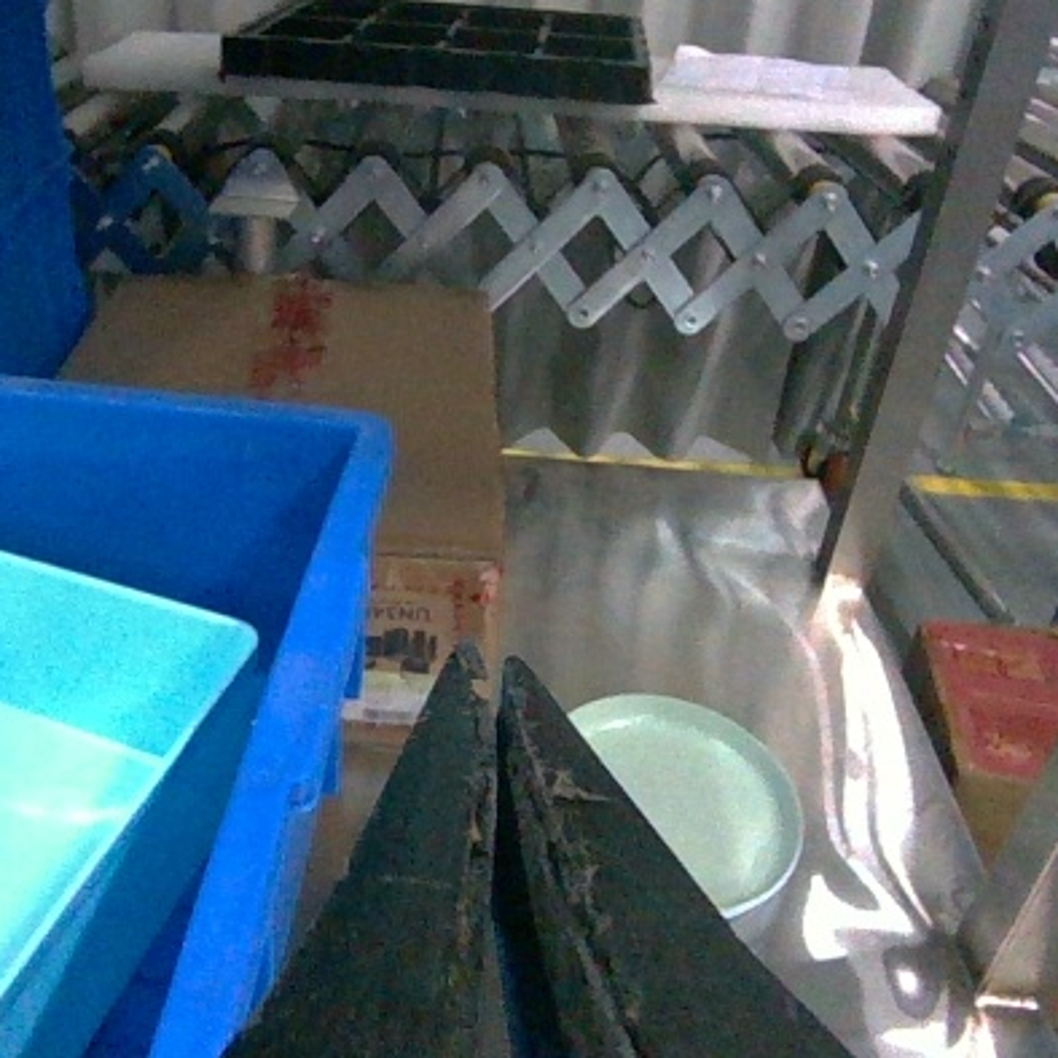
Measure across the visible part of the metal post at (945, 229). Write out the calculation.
True size ≈ 4.8 cm
Opposite edges: (918, 221), (982, 241)
Apparent size = sqrt((982 - 918)^2 + (241 - 221)^2) = 67 px
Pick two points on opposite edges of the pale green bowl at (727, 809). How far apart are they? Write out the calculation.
True size ≈ 17.4 cm
Opposite edges: (637, 694), (786, 884)
Apparent size = sqrt((786 - 637)^2 + (884 - 694)^2) = 241 px
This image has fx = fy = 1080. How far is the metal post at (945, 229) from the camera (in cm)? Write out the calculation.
Depth = focal length * true size / apparent size = 1080 * 4.8 / 67 = 77.4 cm
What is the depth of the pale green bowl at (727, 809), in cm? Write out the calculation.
Depth = focal length * true size / apparent size = 1080 * 17.4 / 241 = 78.0 cm
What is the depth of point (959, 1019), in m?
0.65
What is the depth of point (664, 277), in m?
1.09
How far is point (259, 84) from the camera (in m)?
1.17
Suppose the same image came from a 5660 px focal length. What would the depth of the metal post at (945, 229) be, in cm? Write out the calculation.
Depth = focal length * true size / apparent size = 5660 * 4.8 / 67 = 405.5 cm
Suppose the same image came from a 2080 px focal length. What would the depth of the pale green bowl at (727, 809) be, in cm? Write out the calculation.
Depth = focal length * true size / apparent size = 2080 * 17.4 / 241 = 150.2 cm
